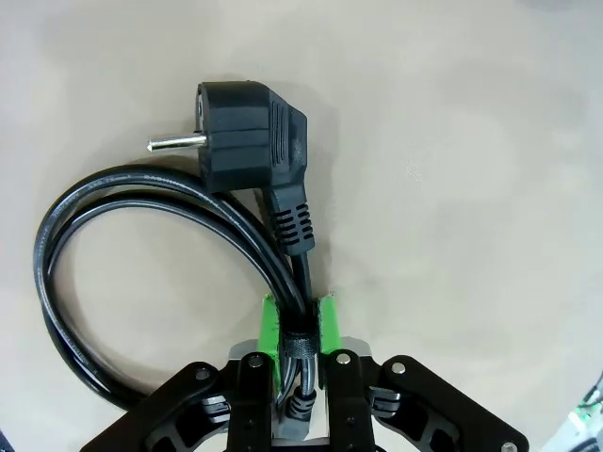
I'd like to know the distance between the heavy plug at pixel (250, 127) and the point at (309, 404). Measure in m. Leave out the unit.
0.129
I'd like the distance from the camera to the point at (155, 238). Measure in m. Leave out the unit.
0.141
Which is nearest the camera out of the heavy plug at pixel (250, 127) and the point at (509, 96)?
heavy plug at pixel (250, 127)
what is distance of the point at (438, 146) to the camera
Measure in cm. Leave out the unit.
13.3
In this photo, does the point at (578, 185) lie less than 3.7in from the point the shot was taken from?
No
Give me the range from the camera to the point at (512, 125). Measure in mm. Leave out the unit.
130
